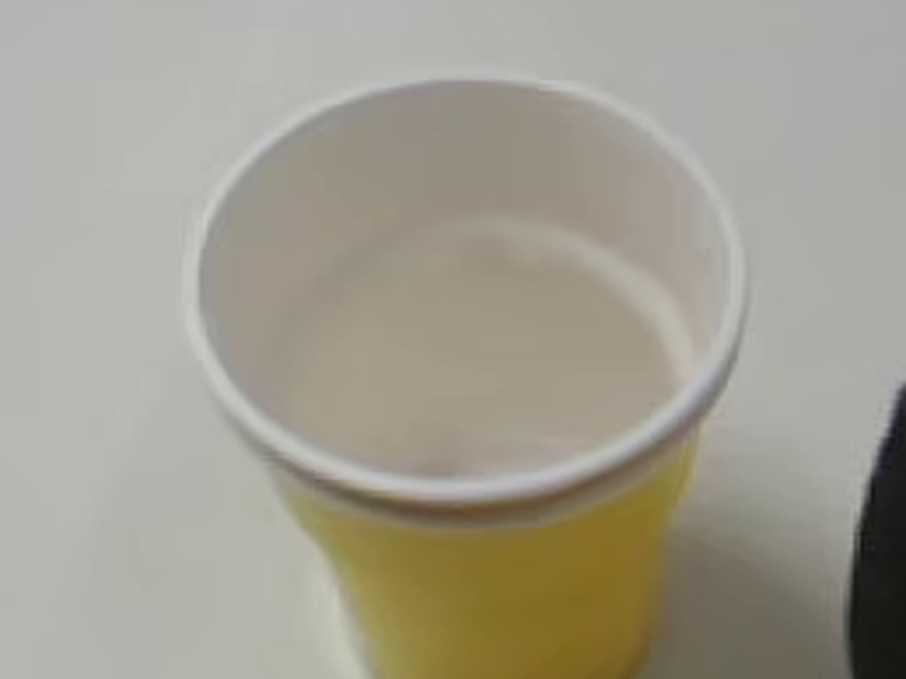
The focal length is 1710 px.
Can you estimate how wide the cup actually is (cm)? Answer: 6.2 centimeters.
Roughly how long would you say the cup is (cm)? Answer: 8.8 centimeters.
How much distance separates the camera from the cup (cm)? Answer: 25.2 centimeters.
